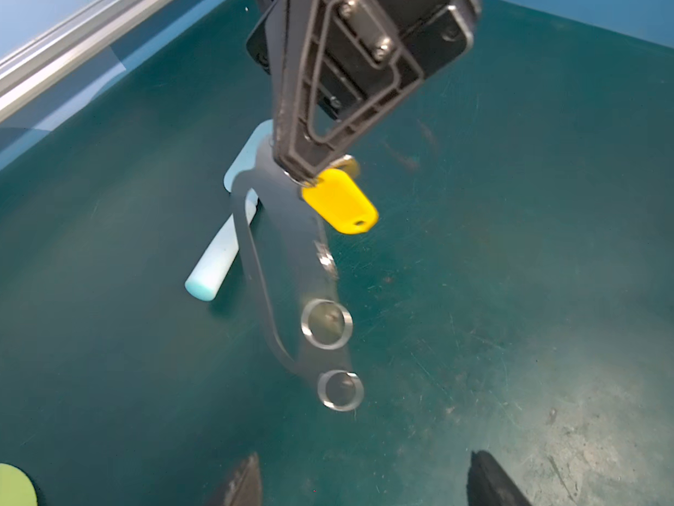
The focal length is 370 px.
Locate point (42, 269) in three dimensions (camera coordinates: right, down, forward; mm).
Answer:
(-276, 14, 362)

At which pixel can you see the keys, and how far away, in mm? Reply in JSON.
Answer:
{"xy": [340, 200], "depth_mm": 135}

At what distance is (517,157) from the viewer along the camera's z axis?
388mm

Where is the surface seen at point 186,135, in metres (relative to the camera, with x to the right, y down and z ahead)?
(-0.172, -0.124, 0.435)

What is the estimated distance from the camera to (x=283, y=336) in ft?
1.021

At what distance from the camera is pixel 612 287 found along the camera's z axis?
31.0 centimetres

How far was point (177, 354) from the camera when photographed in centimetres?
31.1

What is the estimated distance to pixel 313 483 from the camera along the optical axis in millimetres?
257

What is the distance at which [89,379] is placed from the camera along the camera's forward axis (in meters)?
0.307

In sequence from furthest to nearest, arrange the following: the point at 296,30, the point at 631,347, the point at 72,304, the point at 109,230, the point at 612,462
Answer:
the point at 109,230 → the point at 72,304 → the point at 631,347 → the point at 612,462 → the point at 296,30

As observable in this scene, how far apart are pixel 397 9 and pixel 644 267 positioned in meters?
0.325

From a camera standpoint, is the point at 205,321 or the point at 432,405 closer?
the point at 432,405

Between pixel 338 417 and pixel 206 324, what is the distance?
136 mm

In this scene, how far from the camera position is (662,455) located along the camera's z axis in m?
0.247

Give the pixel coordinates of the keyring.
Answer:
(297, 239)

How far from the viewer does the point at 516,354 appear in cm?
28.8

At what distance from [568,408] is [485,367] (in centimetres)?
6.5

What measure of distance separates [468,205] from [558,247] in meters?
0.090

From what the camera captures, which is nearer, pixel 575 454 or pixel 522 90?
pixel 575 454
